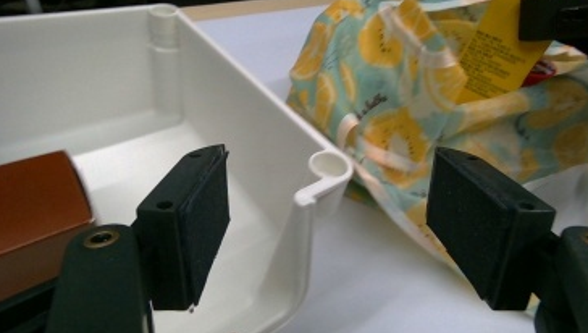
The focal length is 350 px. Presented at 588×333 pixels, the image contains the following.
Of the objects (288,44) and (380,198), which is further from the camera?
(288,44)

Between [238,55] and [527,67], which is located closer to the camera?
[527,67]

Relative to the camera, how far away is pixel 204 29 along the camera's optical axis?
1.352 ft

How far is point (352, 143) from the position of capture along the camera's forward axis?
0.193 metres

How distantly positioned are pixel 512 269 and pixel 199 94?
0.220 meters

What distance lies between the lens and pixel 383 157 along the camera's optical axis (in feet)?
0.663

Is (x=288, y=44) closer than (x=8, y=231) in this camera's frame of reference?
No

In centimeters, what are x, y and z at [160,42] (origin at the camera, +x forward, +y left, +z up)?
(24.7, 9.2, 8.6)

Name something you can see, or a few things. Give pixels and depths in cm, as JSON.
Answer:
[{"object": "bag", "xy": [385, 99], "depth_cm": 20.5}, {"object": "white tray", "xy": [231, 115], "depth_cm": 21.9}]

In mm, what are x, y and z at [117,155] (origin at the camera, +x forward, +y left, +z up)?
(246, 122, 7)

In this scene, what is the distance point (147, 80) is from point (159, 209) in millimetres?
220

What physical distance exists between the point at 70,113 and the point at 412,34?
0.229 m

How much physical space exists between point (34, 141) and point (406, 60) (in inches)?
9.67

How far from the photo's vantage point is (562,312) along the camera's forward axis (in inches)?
2.45

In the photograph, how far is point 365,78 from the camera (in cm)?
21.2

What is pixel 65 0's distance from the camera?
1.694 m

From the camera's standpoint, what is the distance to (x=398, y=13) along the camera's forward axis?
20.7cm

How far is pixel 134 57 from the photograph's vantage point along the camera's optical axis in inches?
9.87
